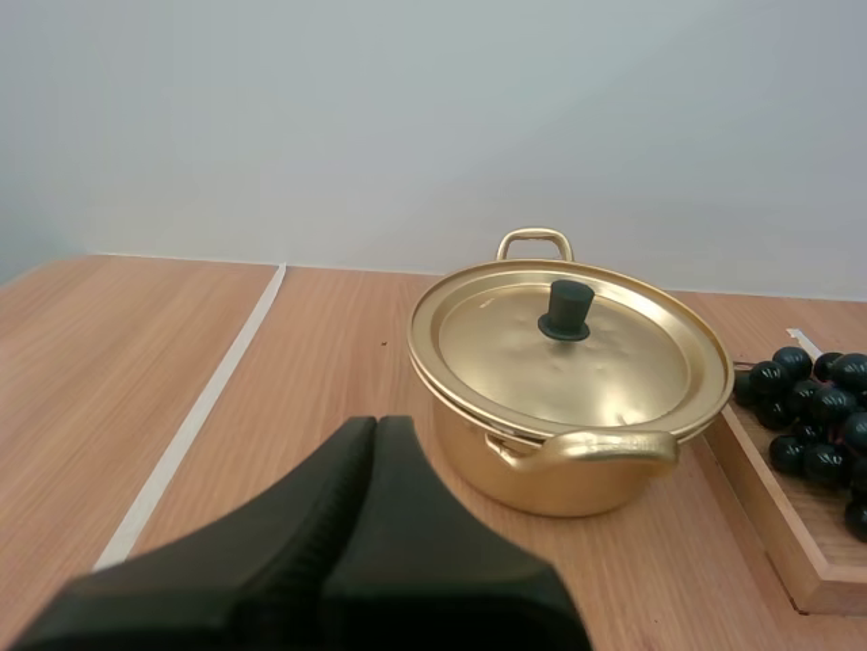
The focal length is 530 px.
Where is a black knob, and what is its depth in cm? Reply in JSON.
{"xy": [568, 309], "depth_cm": 27.6}
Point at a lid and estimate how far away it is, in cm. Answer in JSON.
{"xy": [569, 356], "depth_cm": 27.1}
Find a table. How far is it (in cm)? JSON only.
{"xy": [164, 353], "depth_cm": 37.6}
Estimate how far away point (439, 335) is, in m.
0.29
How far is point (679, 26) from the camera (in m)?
0.39
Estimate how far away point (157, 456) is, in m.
0.29
